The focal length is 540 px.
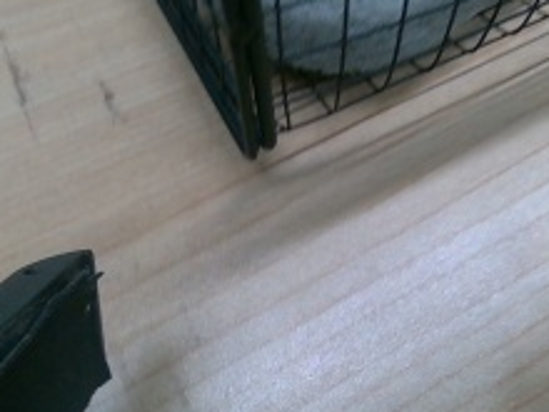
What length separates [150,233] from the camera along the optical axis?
127mm

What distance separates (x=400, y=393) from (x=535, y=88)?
0.285 feet

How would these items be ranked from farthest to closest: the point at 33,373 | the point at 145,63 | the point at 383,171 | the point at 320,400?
1. the point at 145,63
2. the point at 383,171
3. the point at 320,400
4. the point at 33,373

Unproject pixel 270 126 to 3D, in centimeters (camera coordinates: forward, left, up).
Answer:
(11.6, 0.1, 1.7)

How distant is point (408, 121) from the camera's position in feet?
0.45

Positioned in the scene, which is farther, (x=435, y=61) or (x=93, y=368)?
(x=435, y=61)

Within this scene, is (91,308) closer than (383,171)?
Yes

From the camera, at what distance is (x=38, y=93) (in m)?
0.15

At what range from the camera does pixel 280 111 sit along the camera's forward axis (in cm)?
14.1

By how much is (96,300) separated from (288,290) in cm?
4.5

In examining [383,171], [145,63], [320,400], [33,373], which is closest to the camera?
[33,373]

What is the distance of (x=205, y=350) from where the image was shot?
0.11 meters

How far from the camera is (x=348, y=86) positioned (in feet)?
0.47

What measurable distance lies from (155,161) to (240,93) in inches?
1.57

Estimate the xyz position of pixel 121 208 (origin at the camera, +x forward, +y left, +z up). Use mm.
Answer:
(131, 37, -1)

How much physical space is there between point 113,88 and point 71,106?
0.039 ft

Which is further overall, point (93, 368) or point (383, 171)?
point (383, 171)

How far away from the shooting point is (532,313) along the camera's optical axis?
0.11 meters

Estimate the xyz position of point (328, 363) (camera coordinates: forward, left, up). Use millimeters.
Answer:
(111, -11, -33)

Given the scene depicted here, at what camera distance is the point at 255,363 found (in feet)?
0.37

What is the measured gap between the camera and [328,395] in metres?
0.11

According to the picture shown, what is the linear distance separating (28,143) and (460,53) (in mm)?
115

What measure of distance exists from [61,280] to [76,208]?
0.183ft
